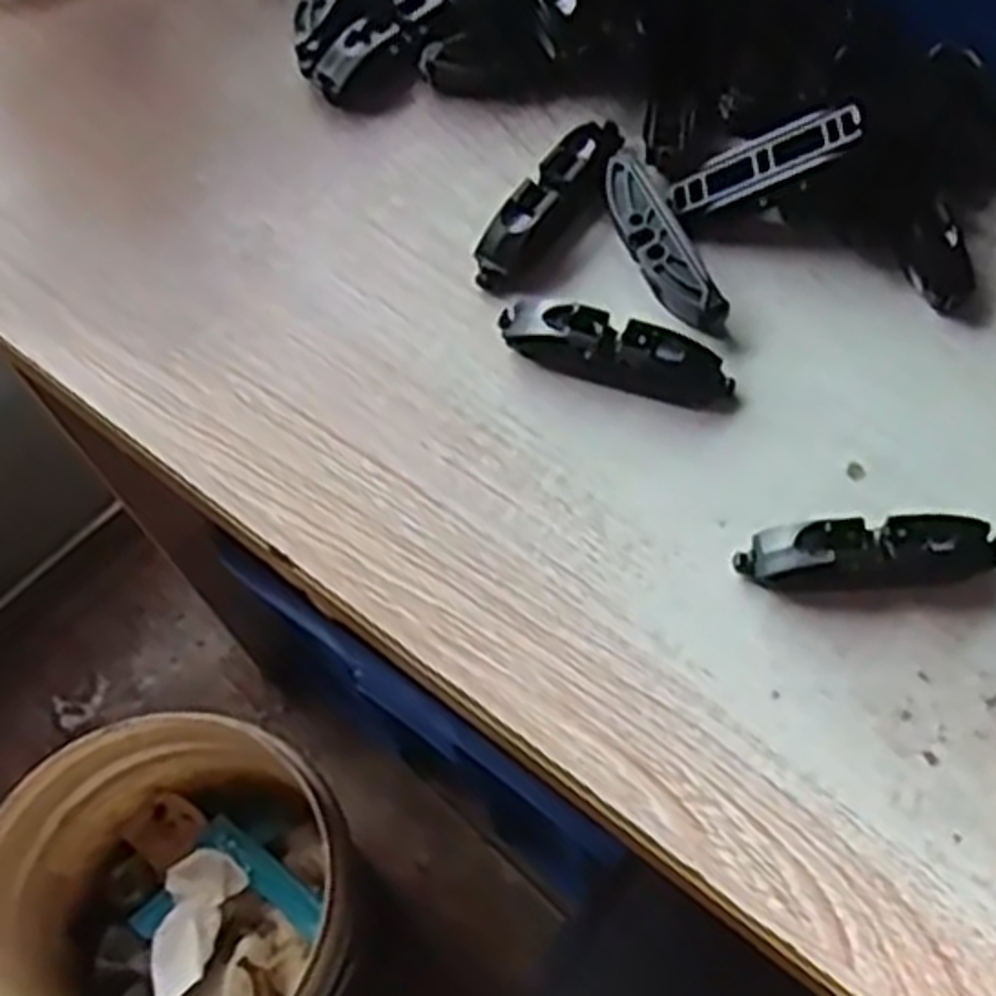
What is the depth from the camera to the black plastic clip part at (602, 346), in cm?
41.1
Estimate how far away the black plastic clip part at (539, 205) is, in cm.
43.9
